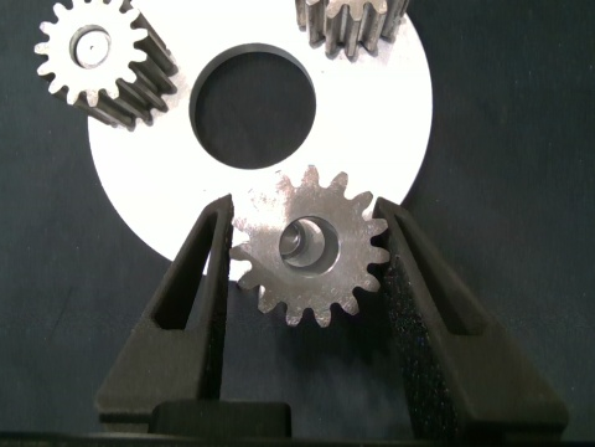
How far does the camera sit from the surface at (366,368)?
About 16.3 centimeters.

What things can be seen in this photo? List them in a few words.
Three metal gears, a white disc, black gripper fingers, a dark surface

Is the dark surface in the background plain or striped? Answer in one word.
Plain

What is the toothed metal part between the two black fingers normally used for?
It meshes with other toothed parts to pass on turning motion in a machine.

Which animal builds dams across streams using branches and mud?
The beaver builds dams from branches and mud.

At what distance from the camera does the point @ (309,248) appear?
About 11.1 centimeters.

